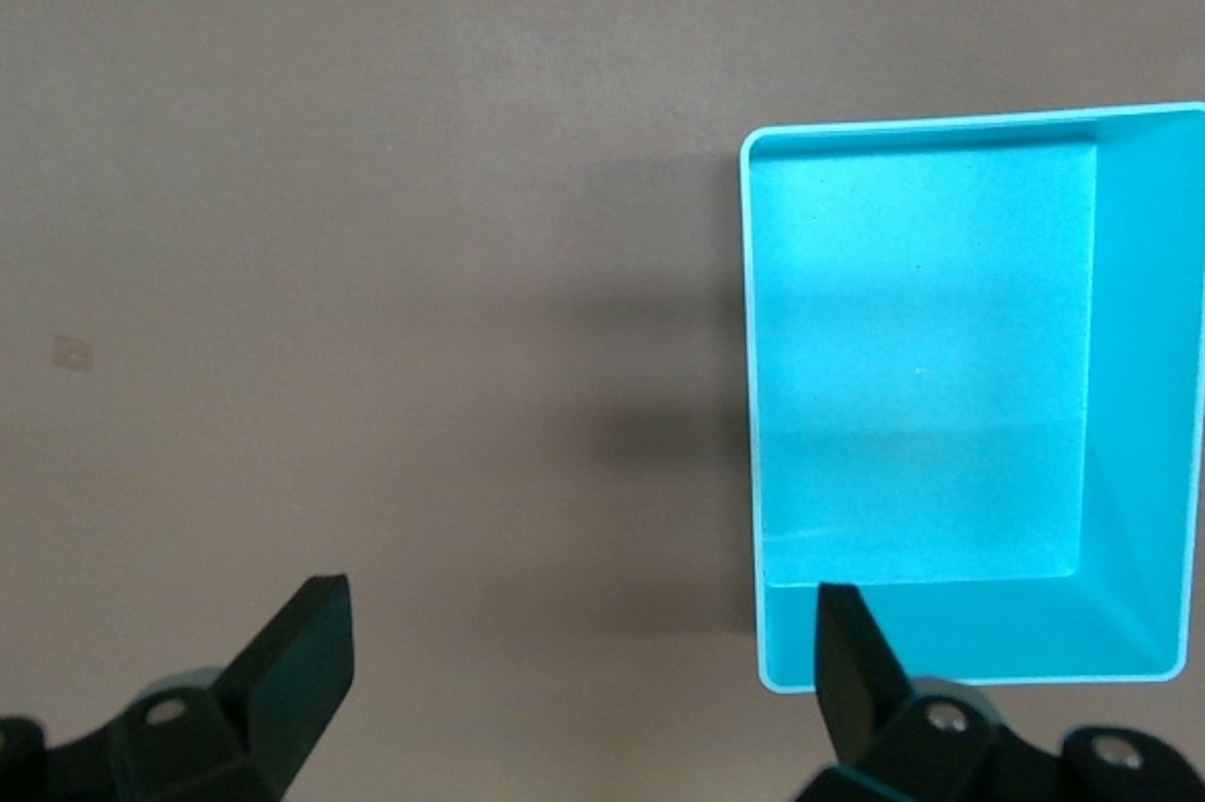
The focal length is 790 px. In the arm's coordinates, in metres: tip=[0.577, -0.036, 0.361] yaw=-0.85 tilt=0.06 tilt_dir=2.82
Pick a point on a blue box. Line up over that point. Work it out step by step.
Blue box: pixel (980, 289)
Where the gripper would land: (649, 324)
Error right in the picture ≈ 0.215 m
Error up in the picture ≈ 0.021 m
Picture right, in the arm's axes = (cos(yaw), sin(yaw)) = (cos(-0.85), sin(-0.85)) = (0.660, -0.751)
Picture up, in the arm's axes = (-sin(yaw), cos(yaw)) = (0.751, 0.660)
Move = error right × picture right + error up × picture up = 0.215 × (0.660, -0.751) + 0.021 × (0.751, 0.660) = (0.158, -0.148) m
Goal = tip + move = (0.577, -0.036) + (0.158, -0.148) = (0.735, -0.184) m
Length of the move = √(0.158² + (-0.148)²) = 0.216 m
Lined up before moving (within 0.02 m)? 0.216 ≥ 0.02, so no
